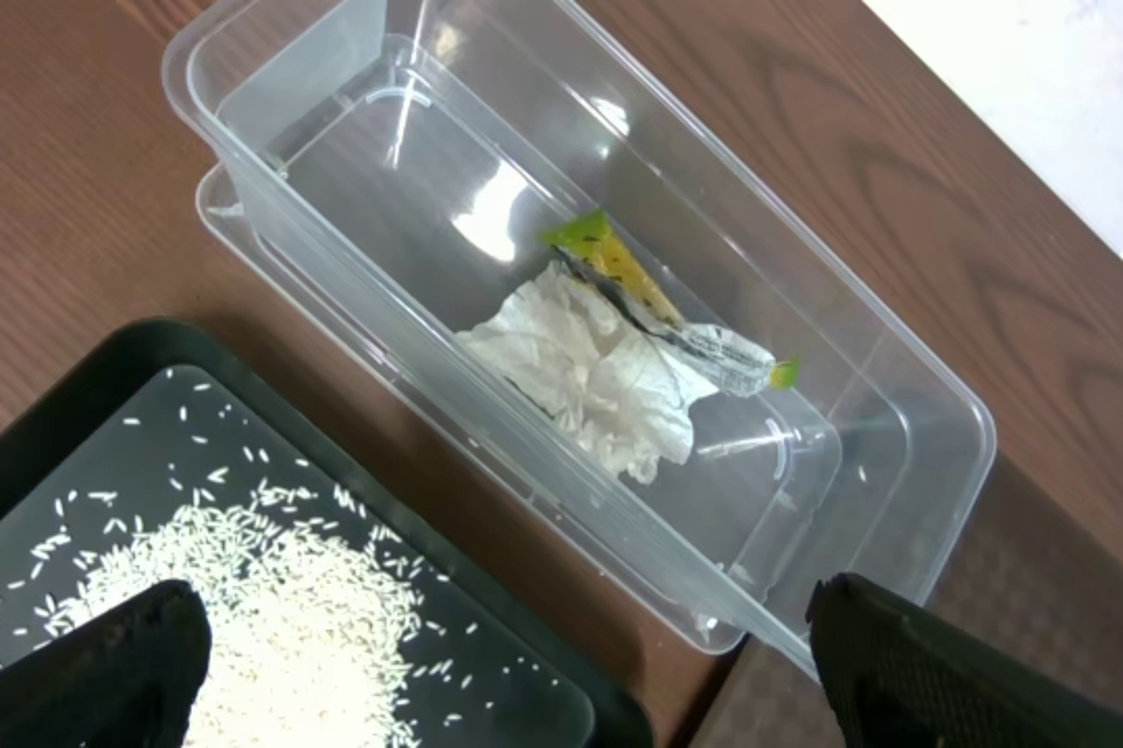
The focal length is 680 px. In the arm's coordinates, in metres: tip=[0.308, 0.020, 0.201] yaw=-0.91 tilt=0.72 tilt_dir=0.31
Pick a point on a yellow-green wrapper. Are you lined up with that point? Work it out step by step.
Yellow-green wrapper: at (635, 281)
Going straight down, the gripper lands at: (356, 548)
Offset right in the image ~ 0.118 m
Offset up in the image ~ 0.124 m
Image right, in the arm's axes = (cos(yaw), sin(yaw)) = (cos(-0.91), sin(-0.91)) = (0.614, -0.790)
Image up, in the arm's axes = (-sin(yaw), cos(yaw)) = (0.790, 0.614)
Move = offset right * image right + offset up * image up = 0.118 * (0.614, -0.790) + 0.124 * (0.790, 0.614) = (0.170, -0.017) m
New position = tip + move = (0.308, 0.020) + (0.170, -0.017) = (0.478, 0.003) m
Length of the move = sqrt(0.170**2 + (-0.017)**2) = 0.171 m
Lined up (within 0.02 m)? 0.171 >= 0.02, so no
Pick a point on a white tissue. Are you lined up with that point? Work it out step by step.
White tissue: at (593, 375)
Going straight down, the gripper lands at: (356, 548)
Offset right in the image ~ 0.095 m
Offset up in the image ~ 0.076 m
Image right, in the arm's axes = (cos(yaw), sin(yaw)) = (cos(-0.91), sin(-0.91)) = (0.614, -0.790)
Image up, in the arm's axes = (-sin(yaw), cos(yaw)) = (0.790, 0.614)
Move = offset right * image right + offset up * image up = 0.095 * (0.614, -0.790) + 0.076 * (0.790, 0.614) = (0.118, -0.028) m
New position = tip + move = (0.308, 0.020) + (0.118, -0.028) = (0.426, -0.008) m
Length of the move = sqrt(0.118**2 + (-0.028)**2) = 0.121 m
Lined up (within 0.02 m)? 0.121 >= 0.02, so no
